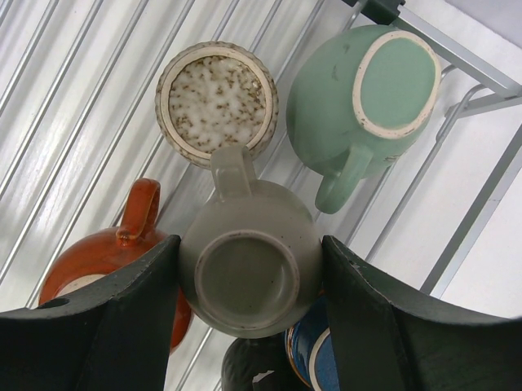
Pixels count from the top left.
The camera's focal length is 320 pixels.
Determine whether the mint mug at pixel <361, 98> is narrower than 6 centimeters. nope
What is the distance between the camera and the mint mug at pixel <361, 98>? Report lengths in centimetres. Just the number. 15.1
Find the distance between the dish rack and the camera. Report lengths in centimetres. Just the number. 23.7
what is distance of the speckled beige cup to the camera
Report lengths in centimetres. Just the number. 17.1
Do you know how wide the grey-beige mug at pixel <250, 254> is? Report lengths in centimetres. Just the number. 5.5
